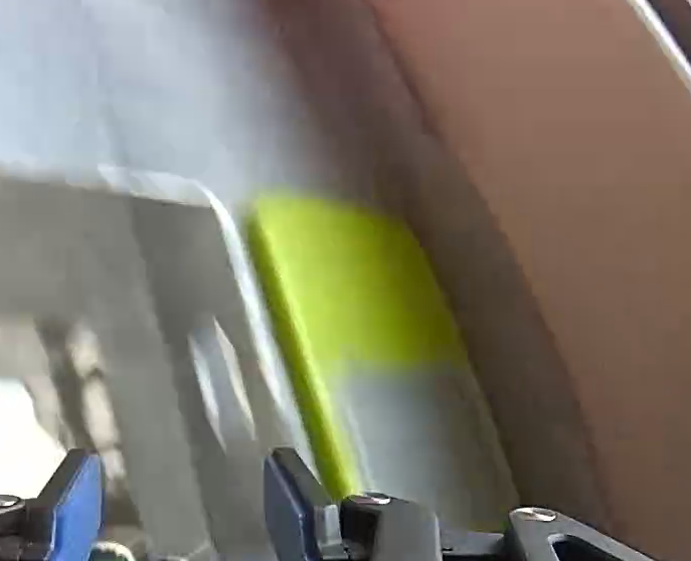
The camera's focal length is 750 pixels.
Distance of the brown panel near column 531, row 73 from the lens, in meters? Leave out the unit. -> 0.716
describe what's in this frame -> A blurry wrist-cam view with gripper fingers along the bottom edge, a metallic basin-like area on the left, a flat two-tone object in the middle and a large brownish surface on the right.
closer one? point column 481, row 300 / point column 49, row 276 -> point column 49, row 276
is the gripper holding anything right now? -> Nothing is visibly held; the blue-padded fingers are open with a gap between them.
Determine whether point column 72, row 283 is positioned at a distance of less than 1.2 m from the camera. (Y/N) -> Y.
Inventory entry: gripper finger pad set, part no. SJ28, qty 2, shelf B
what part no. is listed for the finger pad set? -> SJ28
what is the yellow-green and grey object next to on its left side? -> a grey metallic basin-like area
